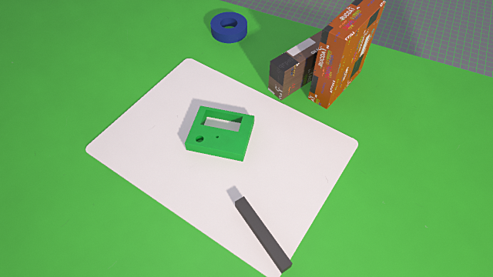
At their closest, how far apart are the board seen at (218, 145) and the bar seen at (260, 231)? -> 6.1 cm.
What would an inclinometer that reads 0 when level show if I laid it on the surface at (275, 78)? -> 90 degrees.
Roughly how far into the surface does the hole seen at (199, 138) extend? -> 1.0 cm.
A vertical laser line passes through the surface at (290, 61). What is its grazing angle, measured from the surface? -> 90 degrees.
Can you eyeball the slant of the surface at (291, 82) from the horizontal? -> 90 degrees.
